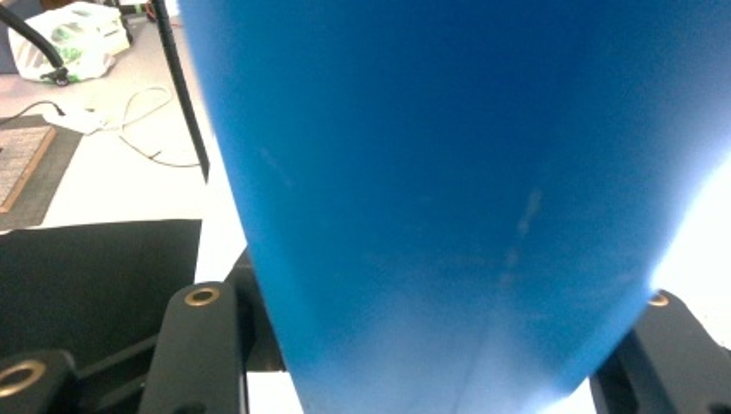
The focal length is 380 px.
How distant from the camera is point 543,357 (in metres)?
0.065

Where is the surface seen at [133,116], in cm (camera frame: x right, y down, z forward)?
(-91.2, -35.6, 146.9)

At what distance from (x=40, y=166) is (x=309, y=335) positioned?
1.637 meters

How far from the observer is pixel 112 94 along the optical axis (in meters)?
1.597

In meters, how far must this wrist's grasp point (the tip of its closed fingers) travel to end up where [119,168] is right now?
1.432

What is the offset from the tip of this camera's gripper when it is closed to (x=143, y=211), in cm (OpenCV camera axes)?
(-66.8, 0.7, 100.1)

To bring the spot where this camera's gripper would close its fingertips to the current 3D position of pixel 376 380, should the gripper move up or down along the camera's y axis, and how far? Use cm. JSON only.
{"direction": "down", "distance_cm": 2.5}

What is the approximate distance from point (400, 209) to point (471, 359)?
3.5 centimetres

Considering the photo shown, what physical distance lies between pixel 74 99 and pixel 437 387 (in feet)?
6.628

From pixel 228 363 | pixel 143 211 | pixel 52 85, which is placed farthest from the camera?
pixel 52 85

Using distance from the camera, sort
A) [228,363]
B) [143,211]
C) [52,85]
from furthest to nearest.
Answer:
[52,85]
[143,211]
[228,363]

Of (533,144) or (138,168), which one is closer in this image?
(533,144)

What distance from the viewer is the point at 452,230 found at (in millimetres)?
46

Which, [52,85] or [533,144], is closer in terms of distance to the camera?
[533,144]

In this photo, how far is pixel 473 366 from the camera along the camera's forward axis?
65 mm

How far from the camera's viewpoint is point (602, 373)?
0.072 meters

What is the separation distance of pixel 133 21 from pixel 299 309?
264.1 cm

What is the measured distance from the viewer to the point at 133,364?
69 millimetres

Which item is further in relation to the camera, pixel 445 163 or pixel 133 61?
pixel 133 61

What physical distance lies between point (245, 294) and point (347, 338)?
0.030m

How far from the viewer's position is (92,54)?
1723mm

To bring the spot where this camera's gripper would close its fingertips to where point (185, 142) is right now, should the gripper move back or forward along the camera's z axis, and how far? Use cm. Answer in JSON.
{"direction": "forward", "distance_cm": 122.3}

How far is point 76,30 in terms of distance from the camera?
1.728 metres

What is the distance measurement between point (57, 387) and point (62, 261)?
32.5cm

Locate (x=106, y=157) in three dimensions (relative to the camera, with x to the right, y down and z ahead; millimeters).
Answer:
(-910, -171, 1308)

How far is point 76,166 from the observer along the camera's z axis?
1.280m

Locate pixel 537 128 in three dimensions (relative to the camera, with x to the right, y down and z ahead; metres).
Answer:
(0.017, -0.008, 0.038)
